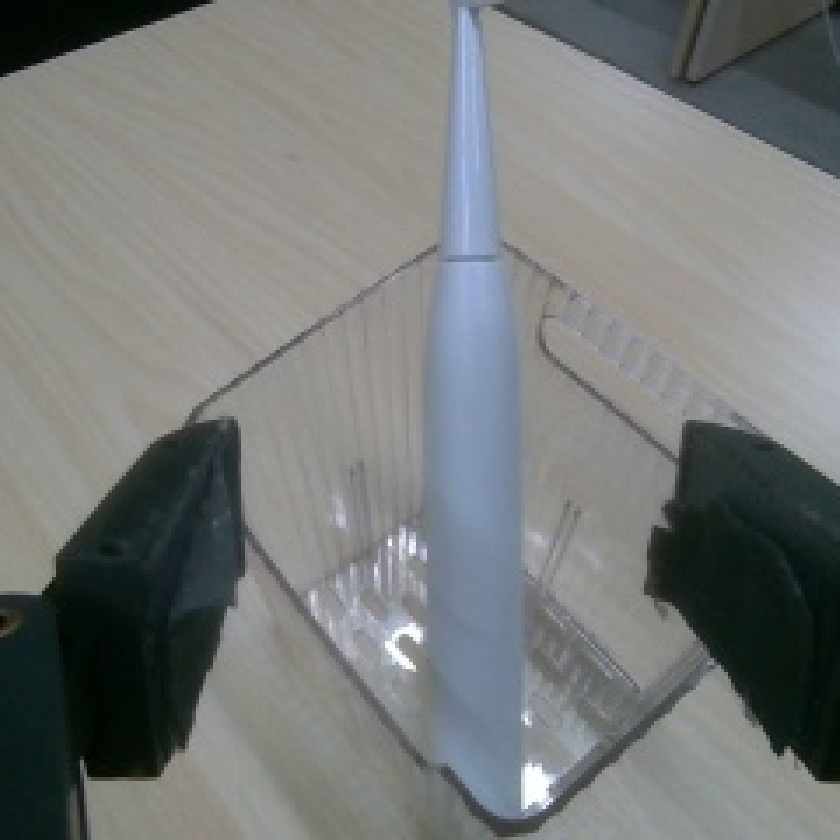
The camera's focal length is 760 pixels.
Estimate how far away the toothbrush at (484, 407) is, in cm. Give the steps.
Real size ≈ 2.1 cm
Edge pixels: (430, 408), (521, 407)
Size in the image = √((521 - 430)² + (408 - 407)²) = 91 px
Depth = focal length × real size / size in the image = 760 × 2.1 / 91 = 17.5 cm
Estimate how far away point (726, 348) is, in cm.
33.1
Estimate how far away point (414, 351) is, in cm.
21.2
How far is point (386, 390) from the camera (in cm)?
21.6
